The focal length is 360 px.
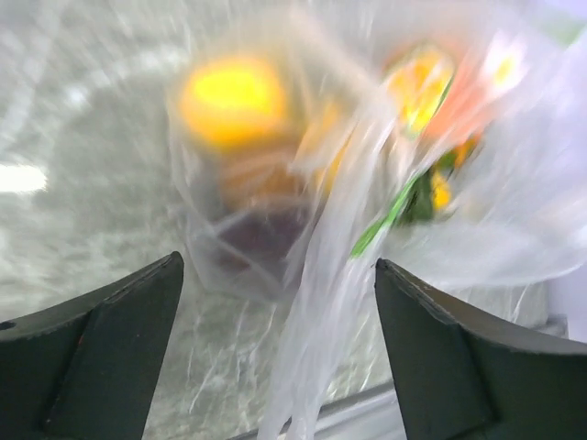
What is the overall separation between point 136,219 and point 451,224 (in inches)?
10.03

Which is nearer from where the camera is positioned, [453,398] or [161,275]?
[453,398]

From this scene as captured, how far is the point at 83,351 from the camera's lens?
0.080 m

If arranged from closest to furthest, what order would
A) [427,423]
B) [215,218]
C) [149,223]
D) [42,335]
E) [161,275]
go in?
1. [42,335]
2. [427,423]
3. [161,275]
4. [149,223]
5. [215,218]

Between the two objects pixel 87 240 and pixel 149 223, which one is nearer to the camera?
pixel 87 240

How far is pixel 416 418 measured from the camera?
96 millimetres

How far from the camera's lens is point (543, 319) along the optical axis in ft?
2.038

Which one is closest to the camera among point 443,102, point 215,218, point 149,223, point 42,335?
point 42,335

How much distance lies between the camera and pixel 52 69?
0.234 m

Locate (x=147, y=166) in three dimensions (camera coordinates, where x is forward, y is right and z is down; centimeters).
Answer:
(26.5, -10.7, -4.1)

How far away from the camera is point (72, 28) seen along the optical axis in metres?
0.242

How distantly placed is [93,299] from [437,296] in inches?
3.87

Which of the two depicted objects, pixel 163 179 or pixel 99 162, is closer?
pixel 99 162

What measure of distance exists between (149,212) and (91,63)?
0.110m

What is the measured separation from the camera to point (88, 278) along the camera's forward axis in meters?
0.240

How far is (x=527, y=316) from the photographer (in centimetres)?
58.6

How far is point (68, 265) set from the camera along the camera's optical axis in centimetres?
23.3

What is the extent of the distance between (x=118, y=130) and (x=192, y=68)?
8.0 cm

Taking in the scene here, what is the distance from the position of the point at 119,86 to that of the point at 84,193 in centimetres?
8.2

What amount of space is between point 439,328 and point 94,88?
265 mm

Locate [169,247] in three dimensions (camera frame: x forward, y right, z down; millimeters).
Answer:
(271, -93, 19)

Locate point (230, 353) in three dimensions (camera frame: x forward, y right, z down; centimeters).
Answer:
(29.4, -5.0, 10.8)

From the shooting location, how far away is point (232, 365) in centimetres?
29.4

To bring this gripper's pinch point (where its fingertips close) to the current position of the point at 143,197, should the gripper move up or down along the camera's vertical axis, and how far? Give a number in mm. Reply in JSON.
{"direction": "up", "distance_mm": 36}

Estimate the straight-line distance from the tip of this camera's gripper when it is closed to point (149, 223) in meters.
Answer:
0.152

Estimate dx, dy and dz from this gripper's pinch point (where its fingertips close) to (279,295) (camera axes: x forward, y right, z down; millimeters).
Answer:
(171, -6, 48)

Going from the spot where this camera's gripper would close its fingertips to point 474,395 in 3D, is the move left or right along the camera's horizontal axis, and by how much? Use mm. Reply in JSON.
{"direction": "right", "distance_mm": 41}
